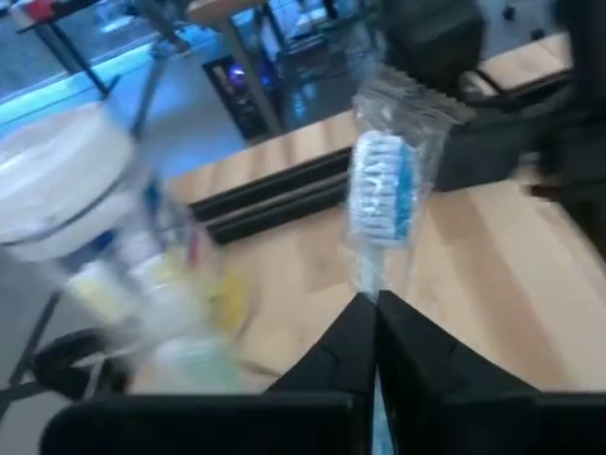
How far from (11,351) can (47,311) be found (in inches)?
8.15

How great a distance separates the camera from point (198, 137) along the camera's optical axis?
2.613 m

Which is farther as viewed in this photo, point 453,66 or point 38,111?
point 38,111

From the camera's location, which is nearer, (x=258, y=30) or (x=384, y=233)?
(x=384, y=233)

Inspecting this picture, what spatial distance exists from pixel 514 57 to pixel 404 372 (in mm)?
565

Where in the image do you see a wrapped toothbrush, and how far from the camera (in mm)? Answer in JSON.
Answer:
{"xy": [385, 190], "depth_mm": 107}

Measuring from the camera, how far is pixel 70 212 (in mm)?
256

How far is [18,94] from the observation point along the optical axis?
170.78 inches

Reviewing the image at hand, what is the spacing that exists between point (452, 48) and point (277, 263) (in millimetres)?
259

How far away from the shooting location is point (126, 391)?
385 mm

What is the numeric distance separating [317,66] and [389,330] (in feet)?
8.240

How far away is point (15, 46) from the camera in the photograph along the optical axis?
4.042 meters

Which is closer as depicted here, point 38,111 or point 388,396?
point 388,396

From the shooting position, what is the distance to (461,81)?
0.377 metres

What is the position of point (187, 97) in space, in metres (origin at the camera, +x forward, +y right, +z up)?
(3.146, -0.855, 0.967)

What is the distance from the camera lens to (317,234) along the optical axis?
1.417ft

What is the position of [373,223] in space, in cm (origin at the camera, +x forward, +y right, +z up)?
(10.8, 1.9, 0.1)

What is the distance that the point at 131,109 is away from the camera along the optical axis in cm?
332.5
